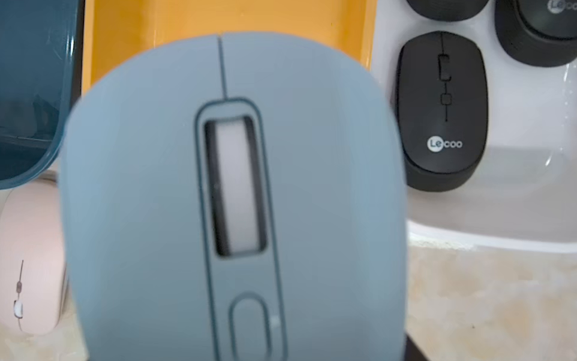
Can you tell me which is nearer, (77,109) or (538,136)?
(77,109)

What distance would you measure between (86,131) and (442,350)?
1.041ft

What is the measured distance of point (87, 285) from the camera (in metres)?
0.060

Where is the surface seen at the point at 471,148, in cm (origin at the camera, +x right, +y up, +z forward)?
(11.3, 2.0, 25.7)

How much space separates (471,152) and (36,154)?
0.293 metres

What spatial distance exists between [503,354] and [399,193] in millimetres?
306

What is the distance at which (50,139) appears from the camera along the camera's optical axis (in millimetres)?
286

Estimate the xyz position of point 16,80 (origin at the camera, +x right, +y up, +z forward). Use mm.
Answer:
(-203, 70, 281)

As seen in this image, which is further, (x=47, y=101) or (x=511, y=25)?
(x=47, y=101)

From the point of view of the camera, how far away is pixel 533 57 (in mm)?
258

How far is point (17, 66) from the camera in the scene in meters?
0.279

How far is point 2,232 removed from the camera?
0.283 m

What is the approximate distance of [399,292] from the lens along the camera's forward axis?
68 mm

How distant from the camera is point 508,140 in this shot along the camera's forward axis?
286 millimetres

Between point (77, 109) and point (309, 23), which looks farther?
point (309, 23)

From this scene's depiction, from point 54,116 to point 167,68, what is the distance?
0.903ft

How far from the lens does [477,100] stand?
25.7cm

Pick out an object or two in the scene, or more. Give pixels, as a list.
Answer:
- light blue mouse (233, 247)
